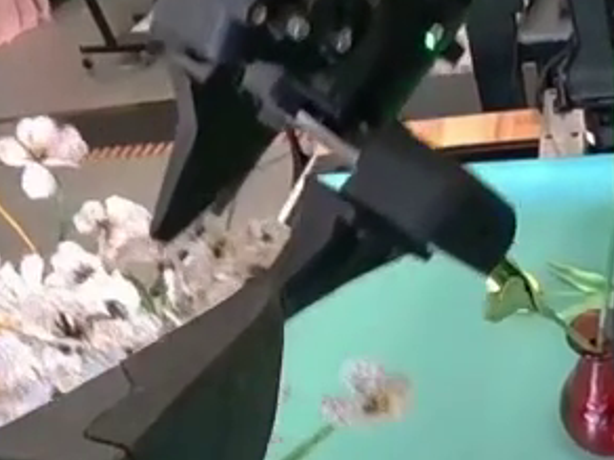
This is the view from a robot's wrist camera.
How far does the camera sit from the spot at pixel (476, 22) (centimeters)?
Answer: 98.7 cm
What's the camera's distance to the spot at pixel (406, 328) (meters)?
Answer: 0.638 m
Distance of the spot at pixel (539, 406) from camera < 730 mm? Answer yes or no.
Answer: Yes
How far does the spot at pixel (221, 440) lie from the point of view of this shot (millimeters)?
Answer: 82 mm
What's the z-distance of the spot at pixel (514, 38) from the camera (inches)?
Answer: 38.1 in
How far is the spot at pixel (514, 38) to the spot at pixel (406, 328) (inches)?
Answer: 21.4 in
